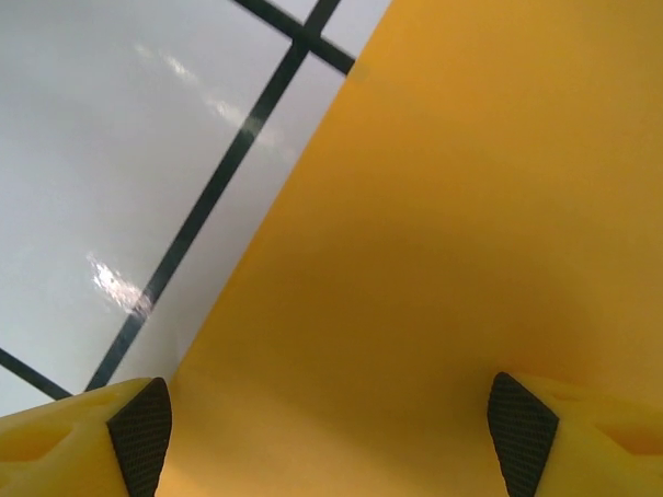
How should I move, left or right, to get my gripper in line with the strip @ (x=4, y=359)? left
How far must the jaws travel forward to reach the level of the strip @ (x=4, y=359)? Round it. approximately 1 cm
